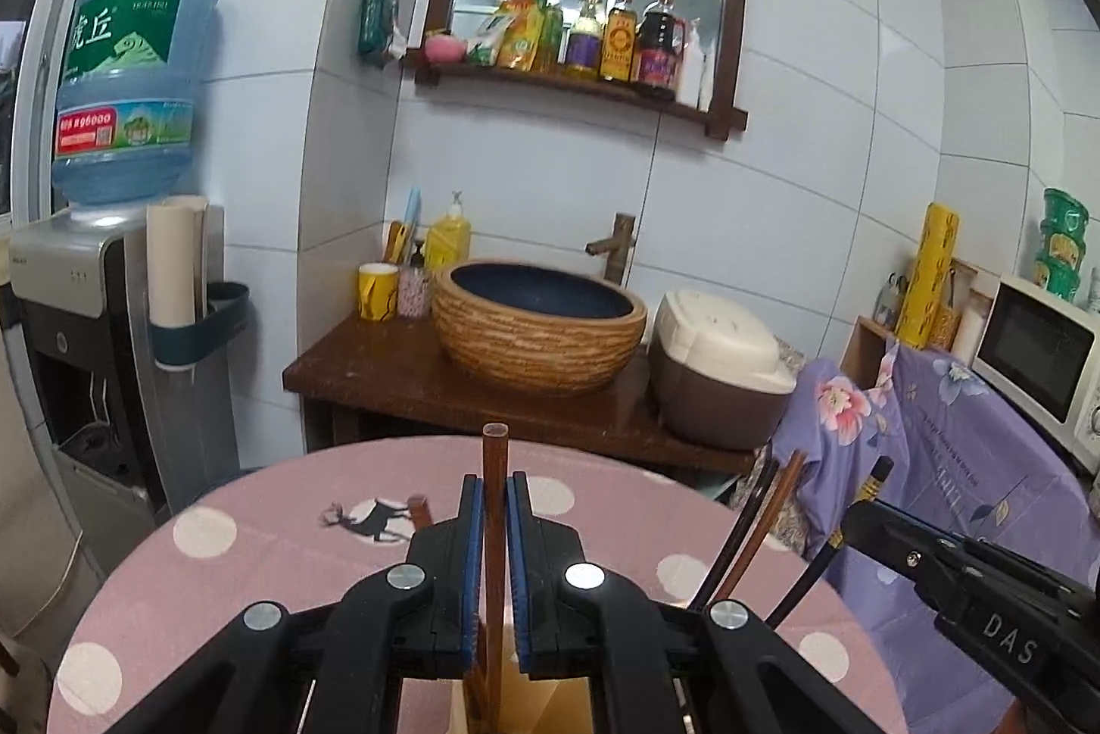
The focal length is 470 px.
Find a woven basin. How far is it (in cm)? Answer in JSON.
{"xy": [525, 326], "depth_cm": 66.8}
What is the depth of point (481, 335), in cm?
70.1
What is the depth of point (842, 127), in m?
0.805
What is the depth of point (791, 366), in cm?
79.1
